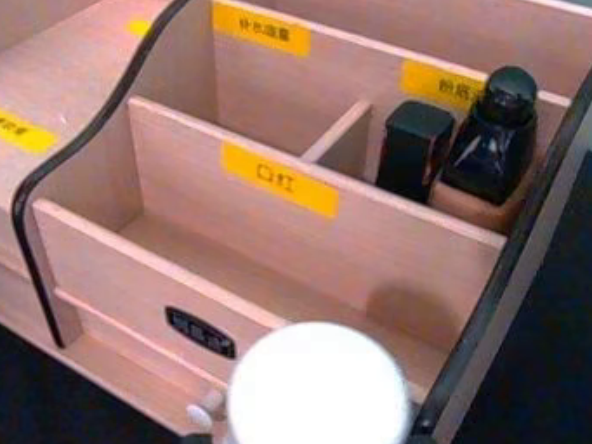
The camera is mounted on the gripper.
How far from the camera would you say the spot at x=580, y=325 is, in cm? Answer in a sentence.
In camera coordinates, the spot at x=580, y=325 has a depth of 33.1 centimetres.
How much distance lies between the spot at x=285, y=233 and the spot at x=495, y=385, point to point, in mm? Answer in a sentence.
In the real scene, the spot at x=285, y=233 and the spot at x=495, y=385 are separated by 120 millimetres, point to point.
